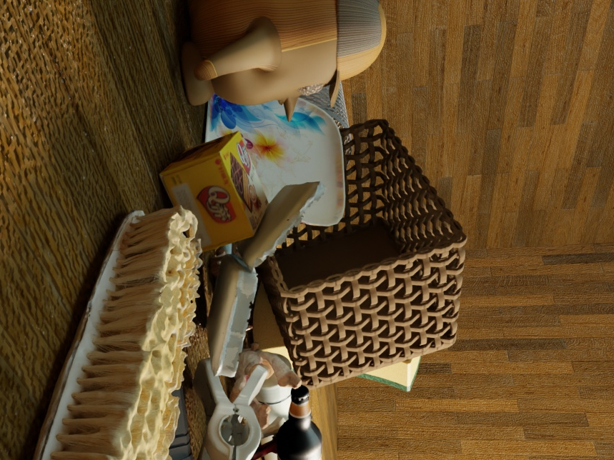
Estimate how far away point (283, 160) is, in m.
0.775
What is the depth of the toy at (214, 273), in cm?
75.2
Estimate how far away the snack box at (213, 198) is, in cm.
62.2
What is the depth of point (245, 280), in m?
0.588
